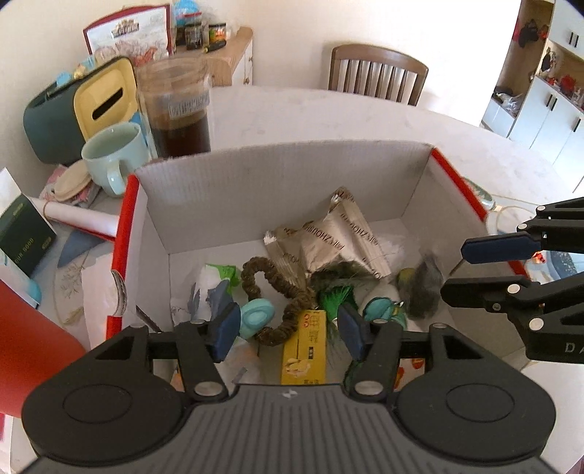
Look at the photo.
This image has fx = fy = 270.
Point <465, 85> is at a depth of 1.015 metres.
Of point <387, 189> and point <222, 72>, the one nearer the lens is point <387, 189>.
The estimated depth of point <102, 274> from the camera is 0.239 metres.
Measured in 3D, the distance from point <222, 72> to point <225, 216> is 0.469 metres.
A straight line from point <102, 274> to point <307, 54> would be 1.148 metres long.
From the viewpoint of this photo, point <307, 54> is 0.968 metres away.
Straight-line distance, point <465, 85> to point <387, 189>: 1.337 metres.
